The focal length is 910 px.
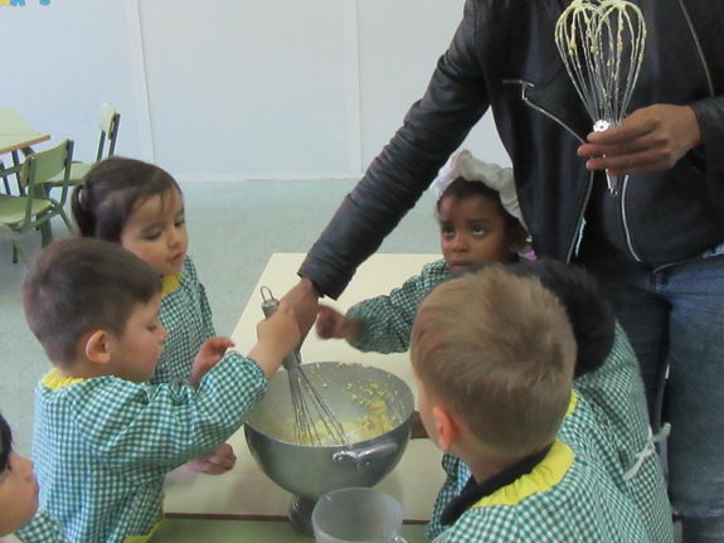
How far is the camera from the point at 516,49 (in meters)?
1.34

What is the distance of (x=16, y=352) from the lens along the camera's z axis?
3117 millimetres

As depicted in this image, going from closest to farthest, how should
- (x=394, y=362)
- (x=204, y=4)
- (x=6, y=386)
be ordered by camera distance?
(x=394, y=362)
(x=6, y=386)
(x=204, y=4)

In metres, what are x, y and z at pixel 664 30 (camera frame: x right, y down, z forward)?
(0.40, -0.32, 1.19)

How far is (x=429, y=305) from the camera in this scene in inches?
41.4

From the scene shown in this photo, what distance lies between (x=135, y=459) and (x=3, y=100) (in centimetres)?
406

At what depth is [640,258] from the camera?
1.33m

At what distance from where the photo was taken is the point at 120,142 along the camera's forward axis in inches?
188

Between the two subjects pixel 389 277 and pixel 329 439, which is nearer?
pixel 329 439

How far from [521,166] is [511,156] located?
23mm

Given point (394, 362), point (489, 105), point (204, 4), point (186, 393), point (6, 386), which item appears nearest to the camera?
point (186, 393)

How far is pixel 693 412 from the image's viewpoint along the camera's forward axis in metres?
1.38

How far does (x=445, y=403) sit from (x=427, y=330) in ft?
0.27

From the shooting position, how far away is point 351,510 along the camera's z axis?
1.24 metres

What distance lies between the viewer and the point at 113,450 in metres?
1.18

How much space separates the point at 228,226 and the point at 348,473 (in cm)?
307

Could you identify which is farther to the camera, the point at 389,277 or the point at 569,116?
the point at 389,277

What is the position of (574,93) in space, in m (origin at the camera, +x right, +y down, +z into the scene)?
(0.31, -0.26, 1.29)

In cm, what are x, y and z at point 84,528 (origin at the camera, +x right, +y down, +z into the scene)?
(-36, 34, 124)

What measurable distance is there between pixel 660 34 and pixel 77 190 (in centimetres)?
110

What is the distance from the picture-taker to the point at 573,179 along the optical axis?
4.37 ft

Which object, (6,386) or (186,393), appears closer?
(186,393)

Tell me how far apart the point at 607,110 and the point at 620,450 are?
1.51 feet
